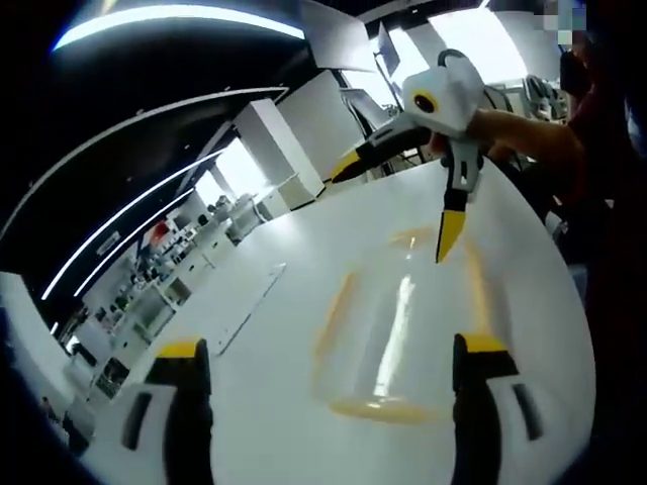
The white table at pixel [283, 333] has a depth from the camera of 32.8 cm.
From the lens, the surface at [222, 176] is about 524.2 cm away.
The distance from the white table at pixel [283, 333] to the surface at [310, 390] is 13.0 cm.
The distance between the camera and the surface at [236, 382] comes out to 26.9 cm.
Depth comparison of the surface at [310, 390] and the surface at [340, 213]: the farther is the surface at [340, 213].
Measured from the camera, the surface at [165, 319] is 150.1 cm away.
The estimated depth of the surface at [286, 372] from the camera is 25.3 cm.
